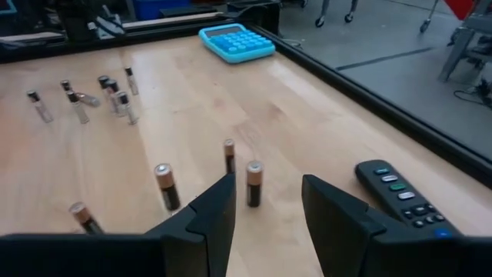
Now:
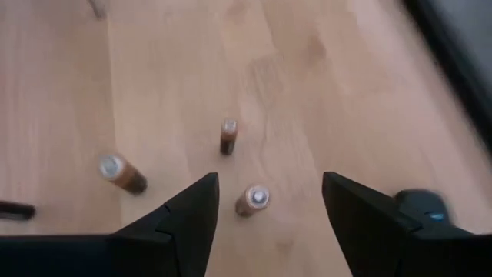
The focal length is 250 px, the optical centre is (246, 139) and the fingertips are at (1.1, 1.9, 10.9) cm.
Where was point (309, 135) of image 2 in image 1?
[285, 153]
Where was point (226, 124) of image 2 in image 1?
[226, 142]
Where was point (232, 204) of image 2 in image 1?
[243, 202]
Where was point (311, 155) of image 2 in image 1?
[290, 163]
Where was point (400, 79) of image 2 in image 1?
[335, 114]
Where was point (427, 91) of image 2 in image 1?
[355, 116]
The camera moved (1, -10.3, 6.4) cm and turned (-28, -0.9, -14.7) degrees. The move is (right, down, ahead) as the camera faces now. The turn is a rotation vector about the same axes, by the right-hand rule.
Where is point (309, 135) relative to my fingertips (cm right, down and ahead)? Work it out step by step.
Match in image 1: (285, 153)
Lens distortion: small
Without the rotation = (285, 153) rotated by (28, 0.9, 14.7) degrees = (304, 36)
Parallax in y = 36 - 135 = -99 px
Pixels from centre = 36 - 139 = -103 px
Depth = (focal length * move down - pixels from centre * move ahead) / parallax = (250 * (-10.3) - (-103) * 6.4) / (-99) = (-2575 - (-659.2)) / (-99) = -1915.8 / (-99) = 19.4 cm
Right of the camera = (x - centre x) * depth / focal length = (309 - 246) * 19.4 / 250 = 4.9 cm
Down from the camera = (y - centre y) * depth / focal length = (135 - 139) * 19.4 / 250 = -0.3 cm
From the fingertips = (right, down, depth) - fingertips = (4.9, -0.3, 19.4) - (1.1, 1.9, 10.9) = (3.8, -2.2, 8.5) cm
If I closed now, would that point be between the fingertips? no
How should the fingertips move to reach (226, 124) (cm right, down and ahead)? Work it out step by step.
Match in image 1: (226, 142)
Lens distortion: small
Without the rotation = (226, 142) rotated by (28, 0.9, 14.7) degrees = (245, 6)
Parallax in y = 6 - 124 = -118 px
Pixels from centre = 6 - 139 = -133 px
Depth = (focal length * move down - pixels from centre * move ahead) / parallax = (250 * (-10.3) - (-133) * 6.4) / (-118) = (-2575 - (-851.2)) / (-118) = -1723.8 / (-118) = 14.6 cm
Right of the camera = (x - centre x) * depth / focal length = (226 - 246) * 14.6 / 250 = -1.2 cm
Down from the camera = (y - centre y) * depth / focal length = (124 - 139) * 14.6 / 250 = -0.9 cm
From the fingertips = (right, down, depth) - fingertips = (-1.2, -0.9, 14.6) - (1.1, 1.9, 10.9) = (-2.3, -2.8, 3.7) cm
If I closed now, would that point be between the fingertips? no
